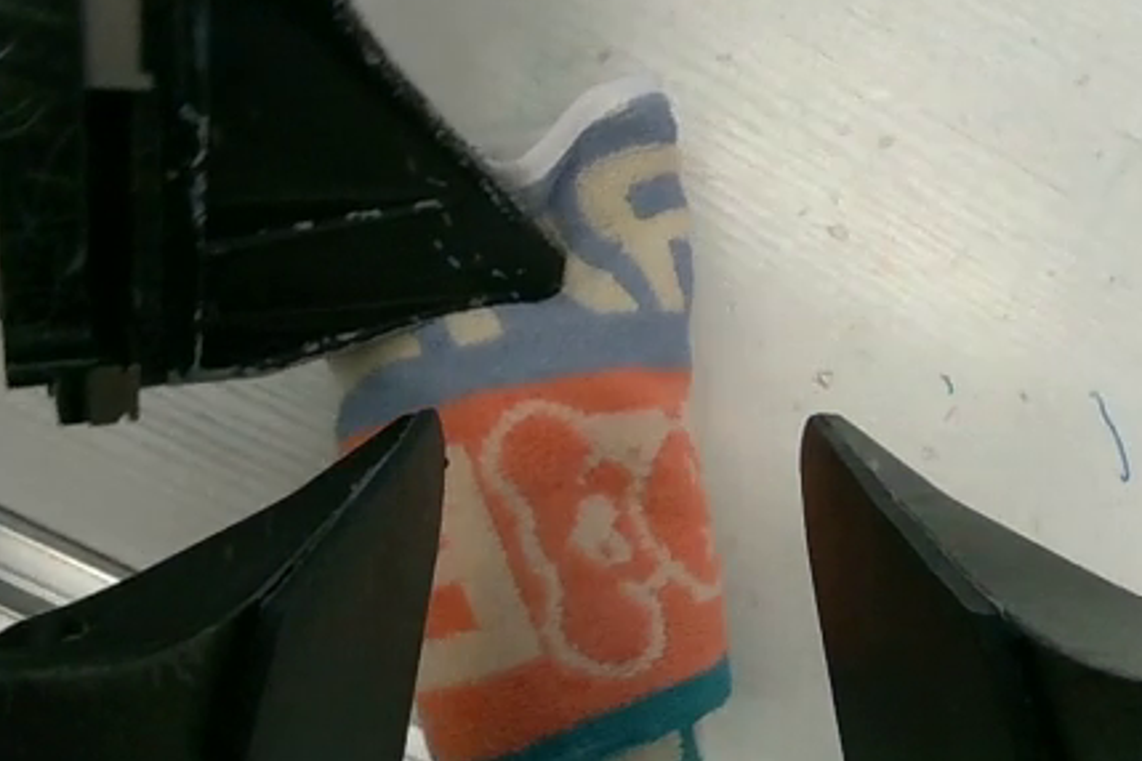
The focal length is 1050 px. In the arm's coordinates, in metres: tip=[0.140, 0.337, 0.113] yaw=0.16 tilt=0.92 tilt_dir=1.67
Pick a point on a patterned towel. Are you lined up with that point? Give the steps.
Patterned towel: pixel (576, 631)
Spot straight below the gripper: (605, 422)
Offset right in the picture ≈ -0.006 m
Offset up in the picture ≈ -0.037 m
Picture right, in the arm's axes = (cos(yaw), sin(yaw)) = (cos(0.16), sin(0.16)) = (0.987, 0.159)
Picture up, in the arm's axes = (-sin(yaw), cos(yaw)) = (-0.159, 0.987)
Move = offset right × picture right + offset up × picture up = -0.006 × (0.987, 0.159) + (-0.037) × (-0.159, 0.987) = (0.000, -0.037) m
New position = tip + move = (0.140, 0.337) + (0.000, -0.037) = (0.140, 0.300) m
Distance to move = √(0.000² + (-0.037)²) = 0.037 m
Lined up (within 0.02 m)? 0.037 ≥ 0.02, so no
